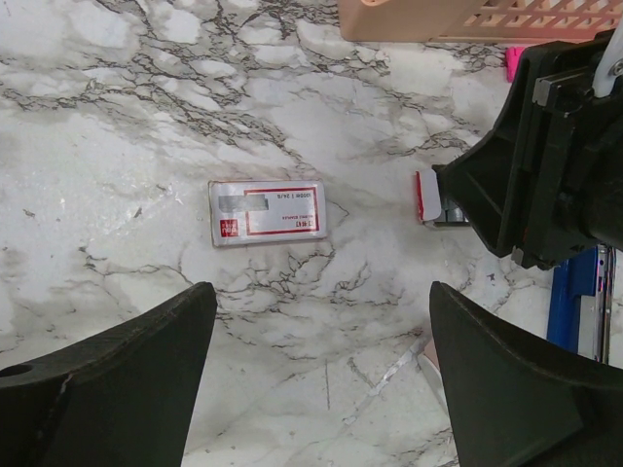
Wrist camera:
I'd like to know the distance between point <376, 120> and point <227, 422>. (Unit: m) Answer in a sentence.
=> The segment joining point <376, 120> and point <227, 422> has a length of 0.216 m.
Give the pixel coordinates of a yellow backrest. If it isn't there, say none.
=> none
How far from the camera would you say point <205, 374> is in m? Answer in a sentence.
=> The distance between the camera and point <205, 374> comes out to 0.256 m.
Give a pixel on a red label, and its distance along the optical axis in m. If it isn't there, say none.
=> <269, 213>, 0.252 m
